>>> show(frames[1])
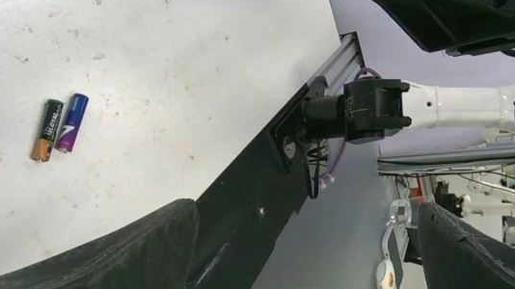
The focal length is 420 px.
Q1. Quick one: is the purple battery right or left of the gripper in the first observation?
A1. Left.

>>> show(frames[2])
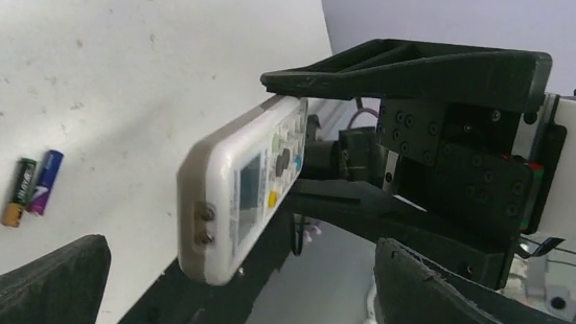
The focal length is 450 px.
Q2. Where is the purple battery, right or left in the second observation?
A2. Left.

